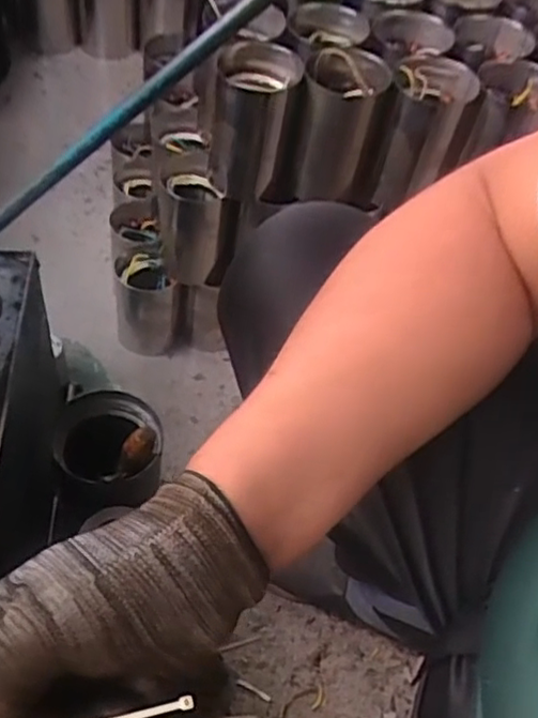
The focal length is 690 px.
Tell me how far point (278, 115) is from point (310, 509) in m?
0.58

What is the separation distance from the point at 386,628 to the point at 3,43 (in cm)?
130.6

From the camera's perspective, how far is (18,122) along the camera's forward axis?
1.37 metres

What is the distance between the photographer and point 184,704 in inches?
9.86

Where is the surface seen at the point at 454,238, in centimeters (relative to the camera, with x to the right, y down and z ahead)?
(8.7, -5.5, 35.8)

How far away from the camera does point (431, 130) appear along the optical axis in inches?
31.39

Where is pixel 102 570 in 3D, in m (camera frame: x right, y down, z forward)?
(-0.063, 0.080, 0.243)

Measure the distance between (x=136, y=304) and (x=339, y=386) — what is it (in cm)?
66.1

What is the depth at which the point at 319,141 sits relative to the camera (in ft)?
2.69

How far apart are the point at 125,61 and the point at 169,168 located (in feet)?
2.38

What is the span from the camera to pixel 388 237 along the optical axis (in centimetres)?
37.2

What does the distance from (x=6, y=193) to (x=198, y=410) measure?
0.63 m

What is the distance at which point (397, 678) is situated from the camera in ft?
2.46

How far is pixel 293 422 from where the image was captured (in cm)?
30.7

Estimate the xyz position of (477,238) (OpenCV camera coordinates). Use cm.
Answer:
(9.9, -5.5, 36.2)

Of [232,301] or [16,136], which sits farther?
[16,136]

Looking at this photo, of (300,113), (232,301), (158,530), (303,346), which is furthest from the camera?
(300,113)

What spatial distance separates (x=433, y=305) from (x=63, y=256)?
89.2 centimetres

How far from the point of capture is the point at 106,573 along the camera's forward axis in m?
0.24

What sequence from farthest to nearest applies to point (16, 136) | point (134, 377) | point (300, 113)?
point (16, 136) > point (134, 377) > point (300, 113)

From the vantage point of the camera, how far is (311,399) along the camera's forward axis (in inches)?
12.42
